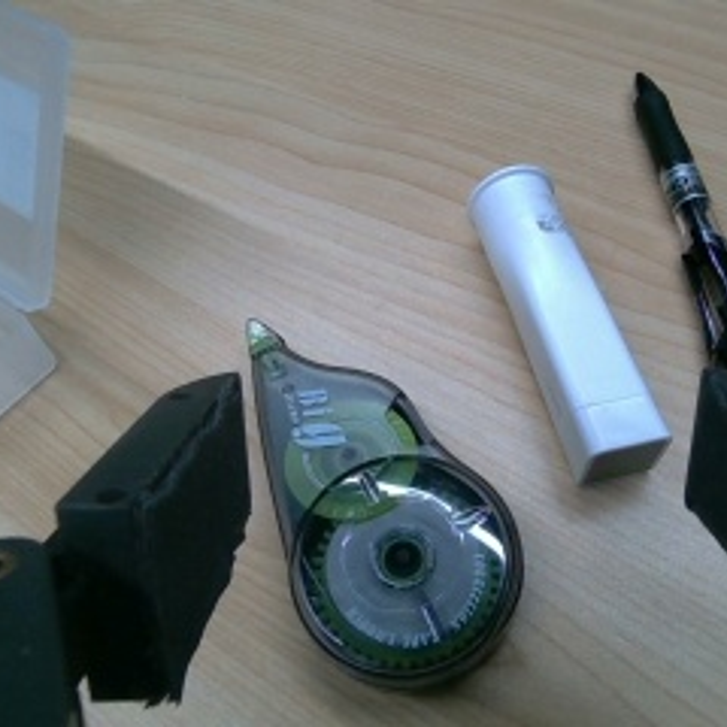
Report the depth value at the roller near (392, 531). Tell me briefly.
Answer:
Around 14.0 cm.
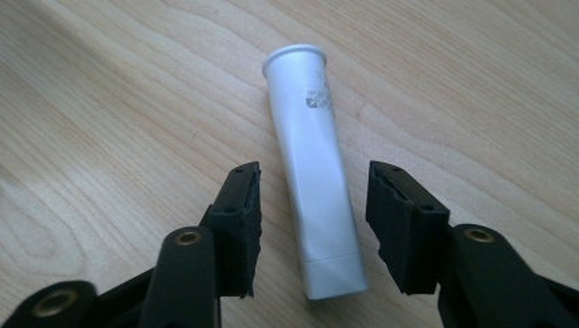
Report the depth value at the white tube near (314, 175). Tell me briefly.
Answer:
Around 10.0 cm.
